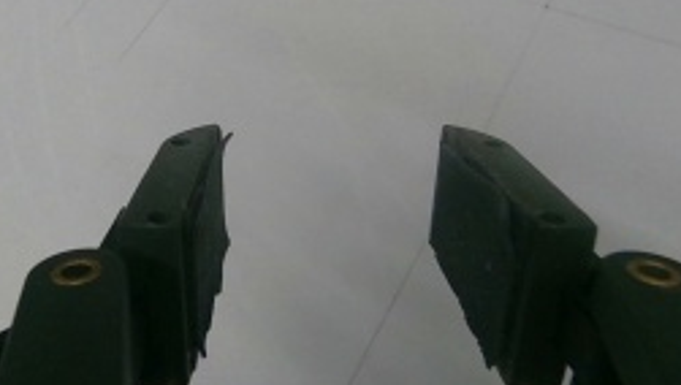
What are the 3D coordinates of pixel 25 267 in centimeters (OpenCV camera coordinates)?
(-9.4, 2.2, 16.9)

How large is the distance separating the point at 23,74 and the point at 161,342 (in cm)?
16.4

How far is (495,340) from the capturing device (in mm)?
86

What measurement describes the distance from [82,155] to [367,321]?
10.4 cm

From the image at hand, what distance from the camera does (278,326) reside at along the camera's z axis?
0.15 meters

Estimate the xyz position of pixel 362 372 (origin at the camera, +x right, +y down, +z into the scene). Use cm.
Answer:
(0.5, 4.4, 14.8)

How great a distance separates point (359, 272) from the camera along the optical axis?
15.8 cm

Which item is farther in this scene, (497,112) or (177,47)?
(177,47)

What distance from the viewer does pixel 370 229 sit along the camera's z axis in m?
0.16

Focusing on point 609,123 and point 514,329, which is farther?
point 609,123

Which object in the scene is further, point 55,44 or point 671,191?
point 55,44

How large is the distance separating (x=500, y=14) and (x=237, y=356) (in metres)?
0.13

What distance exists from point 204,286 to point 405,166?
0.313ft

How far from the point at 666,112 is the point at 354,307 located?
3.91 inches

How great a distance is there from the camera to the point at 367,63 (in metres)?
0.18

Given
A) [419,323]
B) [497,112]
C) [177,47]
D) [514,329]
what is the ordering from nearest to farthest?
[514,329] → [419,323] → [497,112] → [177,47]

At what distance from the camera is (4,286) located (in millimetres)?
168

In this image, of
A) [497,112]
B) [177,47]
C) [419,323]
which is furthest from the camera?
[177,47]

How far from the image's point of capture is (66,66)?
0.652ft

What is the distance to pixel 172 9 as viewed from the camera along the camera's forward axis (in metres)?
0.20

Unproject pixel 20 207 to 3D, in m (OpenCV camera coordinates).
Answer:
(-0.101, 0.005, 0.178)

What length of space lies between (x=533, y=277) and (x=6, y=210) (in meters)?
0.16

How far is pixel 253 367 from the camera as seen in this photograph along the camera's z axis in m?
0.15
